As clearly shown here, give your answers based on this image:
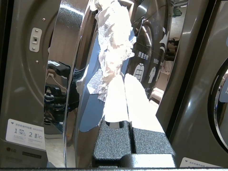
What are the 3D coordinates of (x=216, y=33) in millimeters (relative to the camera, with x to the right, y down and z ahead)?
(364, -184, 554)

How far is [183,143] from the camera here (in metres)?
0.62

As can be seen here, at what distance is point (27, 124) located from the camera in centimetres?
57.9

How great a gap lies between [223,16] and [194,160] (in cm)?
55.1

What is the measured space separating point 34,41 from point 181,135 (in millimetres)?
666

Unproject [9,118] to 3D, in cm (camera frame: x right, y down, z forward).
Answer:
(-39.3, 12.5, 57.6)

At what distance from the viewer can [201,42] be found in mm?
596

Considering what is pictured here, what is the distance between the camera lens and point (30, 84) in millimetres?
564

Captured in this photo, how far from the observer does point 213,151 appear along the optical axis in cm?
61.4

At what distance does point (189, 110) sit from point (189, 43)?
25.5cm

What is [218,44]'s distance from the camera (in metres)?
0.56

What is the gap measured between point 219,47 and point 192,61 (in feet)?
0.32

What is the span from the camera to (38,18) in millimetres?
538

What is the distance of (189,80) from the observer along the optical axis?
607 mm
